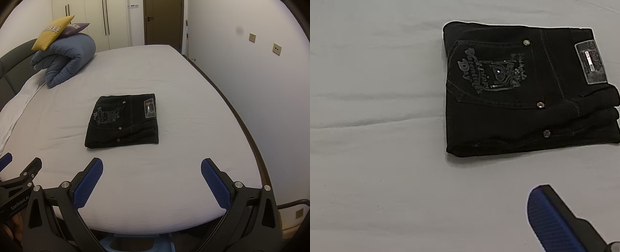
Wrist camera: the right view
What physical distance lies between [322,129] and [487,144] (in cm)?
21.8

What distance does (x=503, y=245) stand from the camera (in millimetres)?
283

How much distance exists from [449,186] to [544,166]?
0.376 ft

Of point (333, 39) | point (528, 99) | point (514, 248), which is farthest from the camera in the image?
point (333, 39)

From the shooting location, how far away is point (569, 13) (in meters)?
0.54

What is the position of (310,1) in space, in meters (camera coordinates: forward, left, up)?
(0.602, 0.370, 0.307)

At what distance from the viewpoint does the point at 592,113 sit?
35.8cm

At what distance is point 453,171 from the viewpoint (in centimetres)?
33.6

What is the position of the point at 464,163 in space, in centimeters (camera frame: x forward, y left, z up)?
(34.2, 0.0, -4.3)

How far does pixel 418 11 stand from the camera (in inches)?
21.74

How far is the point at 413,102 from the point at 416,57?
10.0 cm

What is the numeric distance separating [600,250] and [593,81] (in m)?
0.34

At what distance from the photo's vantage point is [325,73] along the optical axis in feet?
1.42

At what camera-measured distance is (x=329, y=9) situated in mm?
568

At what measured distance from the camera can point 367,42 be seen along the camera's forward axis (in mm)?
487

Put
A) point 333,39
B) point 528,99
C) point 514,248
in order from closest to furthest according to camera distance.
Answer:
1. point 514,248
2. point 528,99
3. point 333,39

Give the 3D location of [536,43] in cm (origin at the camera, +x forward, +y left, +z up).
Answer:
(42.0, -11.1, 11.9)

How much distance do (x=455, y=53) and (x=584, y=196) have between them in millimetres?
256

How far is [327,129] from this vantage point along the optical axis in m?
0.36

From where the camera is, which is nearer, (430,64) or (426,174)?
(426,174)

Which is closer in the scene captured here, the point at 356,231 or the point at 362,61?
the point at 356,231

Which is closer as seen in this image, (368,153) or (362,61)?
(368,153)

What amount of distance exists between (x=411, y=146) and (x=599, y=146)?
24.2 centimetres
